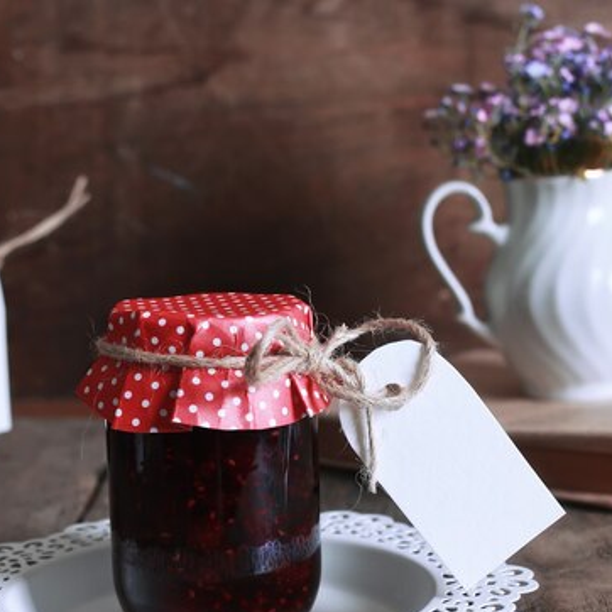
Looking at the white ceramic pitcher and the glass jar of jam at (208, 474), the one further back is the white ceramic pitcher.
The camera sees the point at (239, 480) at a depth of 687 millimetres.
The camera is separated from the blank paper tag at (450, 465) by 705 millimetres.
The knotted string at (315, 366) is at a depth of 683 millimetres.
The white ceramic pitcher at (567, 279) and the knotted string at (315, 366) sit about 304 millimetres from each other.
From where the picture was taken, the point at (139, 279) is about 1130 millimetres away.
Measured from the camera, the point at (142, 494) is 693 millimetres away.
